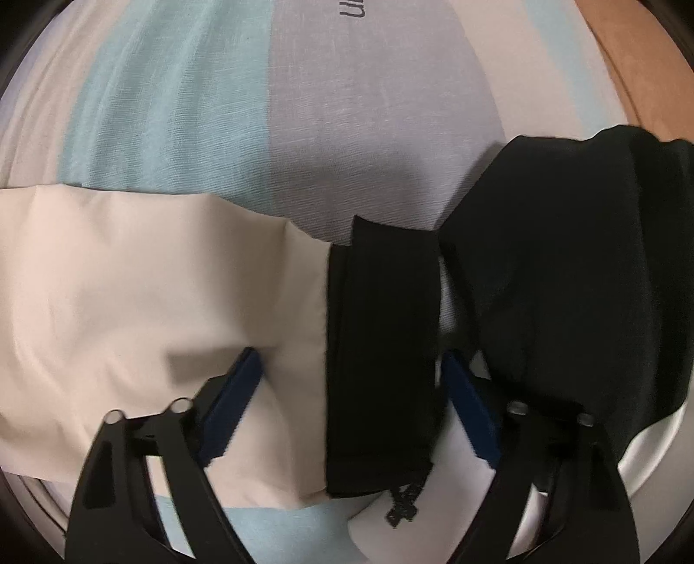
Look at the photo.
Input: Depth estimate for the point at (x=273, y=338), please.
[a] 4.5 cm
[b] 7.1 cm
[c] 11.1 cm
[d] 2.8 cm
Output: c
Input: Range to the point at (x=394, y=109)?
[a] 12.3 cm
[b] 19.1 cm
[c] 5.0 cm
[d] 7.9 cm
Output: a
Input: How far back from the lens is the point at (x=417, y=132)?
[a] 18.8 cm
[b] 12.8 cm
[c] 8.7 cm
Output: b
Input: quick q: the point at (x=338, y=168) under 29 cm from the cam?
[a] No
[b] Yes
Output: b
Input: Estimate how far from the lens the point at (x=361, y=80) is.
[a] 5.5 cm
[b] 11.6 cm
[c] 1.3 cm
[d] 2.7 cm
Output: b
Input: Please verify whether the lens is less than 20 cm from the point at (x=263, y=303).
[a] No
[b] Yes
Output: b
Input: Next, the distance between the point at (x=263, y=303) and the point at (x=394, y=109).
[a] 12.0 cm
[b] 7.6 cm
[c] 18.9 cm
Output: a
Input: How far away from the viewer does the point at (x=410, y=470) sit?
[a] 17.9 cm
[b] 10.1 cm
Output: b
